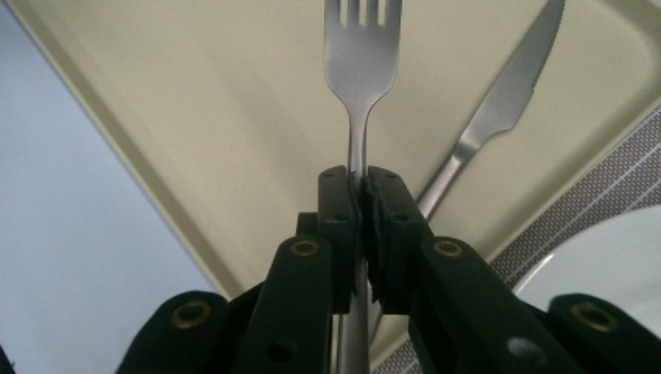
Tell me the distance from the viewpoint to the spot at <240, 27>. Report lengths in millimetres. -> About 204 millimetres.
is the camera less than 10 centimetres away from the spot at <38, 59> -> no
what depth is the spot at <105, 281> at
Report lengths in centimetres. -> It's roughly 18.2 centimetres from the lens.
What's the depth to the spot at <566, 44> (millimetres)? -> 184 millimetres.
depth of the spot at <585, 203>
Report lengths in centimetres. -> 17.0 centimetres from the camera.
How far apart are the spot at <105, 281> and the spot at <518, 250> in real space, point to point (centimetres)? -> I get 21.7 centimetres.
